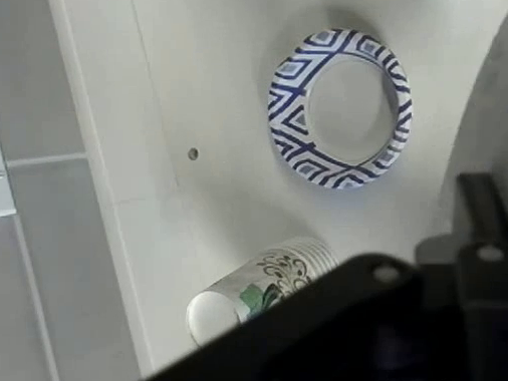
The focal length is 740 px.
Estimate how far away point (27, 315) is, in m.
0.639
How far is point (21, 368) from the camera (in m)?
0.625
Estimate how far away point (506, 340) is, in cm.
9.6
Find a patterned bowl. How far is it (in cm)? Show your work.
Position in the image: (340, 109)
Edges: (288, 164), (394, 55)
Apparent span = √((394 - 288)² + (164 - 55)²) = 152 px
Real span ≈ 15.1 cm
Distance = focal length × real span / apparent span = 740 × 15.1 / 152 = 73.5 cm
